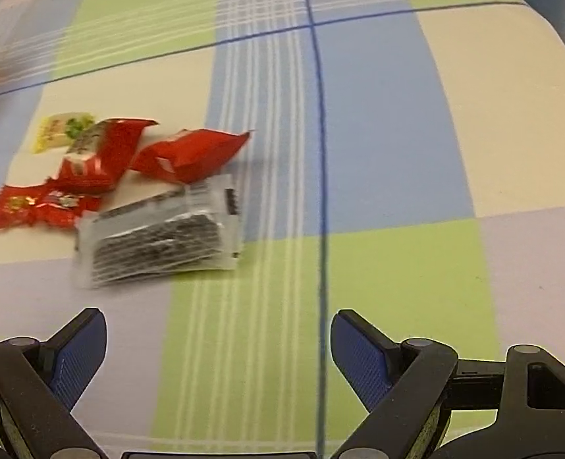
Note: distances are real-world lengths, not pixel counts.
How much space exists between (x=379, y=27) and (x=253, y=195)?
6.24 inches

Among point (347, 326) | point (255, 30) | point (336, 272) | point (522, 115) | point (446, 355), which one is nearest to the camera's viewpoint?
point (446, 355)

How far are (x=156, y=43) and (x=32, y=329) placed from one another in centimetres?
23.7

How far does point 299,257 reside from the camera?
0.772 feet

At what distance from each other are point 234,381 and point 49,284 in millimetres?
123

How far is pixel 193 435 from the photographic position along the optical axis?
7.70 inches

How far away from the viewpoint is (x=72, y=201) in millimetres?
260

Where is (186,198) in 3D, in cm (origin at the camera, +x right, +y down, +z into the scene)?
(-4.7, -1.5, 23.8)

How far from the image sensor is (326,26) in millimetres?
329

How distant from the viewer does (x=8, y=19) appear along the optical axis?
45.4cm

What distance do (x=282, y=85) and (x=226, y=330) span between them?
0.533 feet

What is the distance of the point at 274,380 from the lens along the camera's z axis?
0.669 feet

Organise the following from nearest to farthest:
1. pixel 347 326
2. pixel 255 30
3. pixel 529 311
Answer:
pixel 347 326 → pixel 529 311 → pixel 255 30

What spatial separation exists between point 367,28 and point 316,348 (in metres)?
0.224

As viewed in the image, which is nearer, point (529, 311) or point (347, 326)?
point (347, 326)

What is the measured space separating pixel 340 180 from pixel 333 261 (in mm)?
47

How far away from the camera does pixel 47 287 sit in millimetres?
250

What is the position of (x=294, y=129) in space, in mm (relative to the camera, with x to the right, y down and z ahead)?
(8, -58, 282)

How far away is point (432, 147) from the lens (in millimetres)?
255

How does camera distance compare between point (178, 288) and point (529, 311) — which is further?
point (178, 288)

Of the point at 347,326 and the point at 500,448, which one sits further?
the point at 347,326

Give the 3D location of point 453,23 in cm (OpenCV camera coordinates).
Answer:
(12.3, -14.0, 30.8)

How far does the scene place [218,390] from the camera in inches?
8.09
